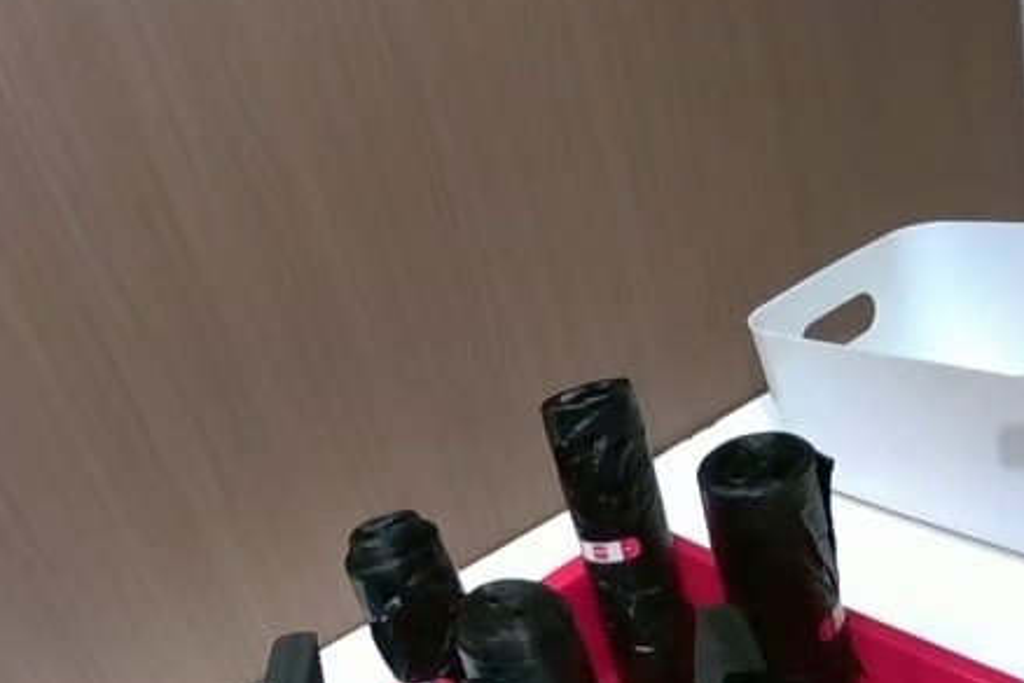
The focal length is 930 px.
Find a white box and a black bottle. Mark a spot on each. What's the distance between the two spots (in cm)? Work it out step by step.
White box: pixel (985, 412), depth ~ 45.2 cm
Black bottle: pixel (594, 424), depth ~ 42.6 cm
Gap in the image plane ~ 19.7 cm
Depth gap = 45.2 - 42.6 = 2.6 cm
Total distance = sqrt(gap in the image plane**2 + depth gap**2) = sqrt(19.7**2 + 2.6**2) = 19.9 cm
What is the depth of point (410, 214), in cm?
57.3
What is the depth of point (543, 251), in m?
0.620
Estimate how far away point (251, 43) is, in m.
0.515
